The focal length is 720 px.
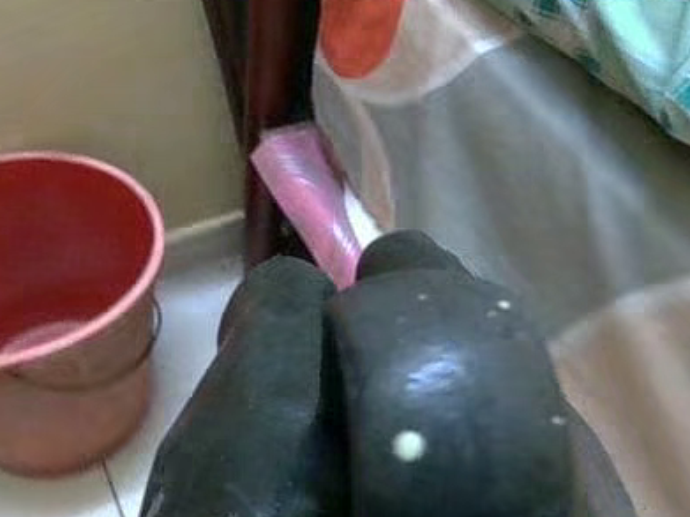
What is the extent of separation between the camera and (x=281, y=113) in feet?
2.27

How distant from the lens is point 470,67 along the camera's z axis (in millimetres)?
448

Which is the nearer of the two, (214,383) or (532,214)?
(214,383)

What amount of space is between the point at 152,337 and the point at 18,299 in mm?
189

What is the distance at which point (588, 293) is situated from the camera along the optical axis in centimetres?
41.4

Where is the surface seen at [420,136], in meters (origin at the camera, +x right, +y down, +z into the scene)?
(0.053, -0.086, 0.503)

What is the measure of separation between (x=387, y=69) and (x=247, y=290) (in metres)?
0.45

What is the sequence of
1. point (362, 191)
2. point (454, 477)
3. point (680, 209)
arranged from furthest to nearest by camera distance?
1. point (362, 191)
2. point (680, 209)
3. point (454, 477)

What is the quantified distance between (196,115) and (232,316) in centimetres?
74.0

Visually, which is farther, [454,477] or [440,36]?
[440,36]

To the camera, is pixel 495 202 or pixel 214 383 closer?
pixel 214 383

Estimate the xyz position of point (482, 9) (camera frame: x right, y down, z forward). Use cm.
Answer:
(8.6, -15.6, 45.0)

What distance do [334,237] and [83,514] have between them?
1.395 feet

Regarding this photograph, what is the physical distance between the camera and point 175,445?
2.66 inches

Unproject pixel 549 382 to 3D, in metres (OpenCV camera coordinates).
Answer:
(0.020, 0.012, 0.073)

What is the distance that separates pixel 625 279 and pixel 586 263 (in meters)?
0.03

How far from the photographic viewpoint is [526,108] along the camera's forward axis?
16.48 inches

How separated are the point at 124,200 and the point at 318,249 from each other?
0.772ft

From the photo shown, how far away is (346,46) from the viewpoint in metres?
0.56

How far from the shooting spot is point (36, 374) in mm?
606

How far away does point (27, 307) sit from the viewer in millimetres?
824

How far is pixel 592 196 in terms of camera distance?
0.39 m

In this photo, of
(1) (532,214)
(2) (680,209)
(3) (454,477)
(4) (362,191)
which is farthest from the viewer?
(4) (362,191)
